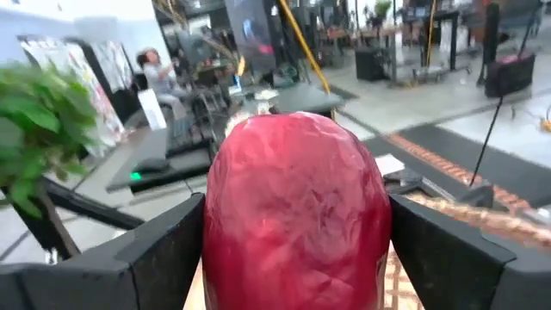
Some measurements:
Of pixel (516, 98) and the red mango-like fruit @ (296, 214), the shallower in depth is the red mango-like fruit @ (296, 214).
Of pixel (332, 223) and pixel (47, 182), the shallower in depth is pixel (332, 223).
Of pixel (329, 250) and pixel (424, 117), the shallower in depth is pixel (329, 250).
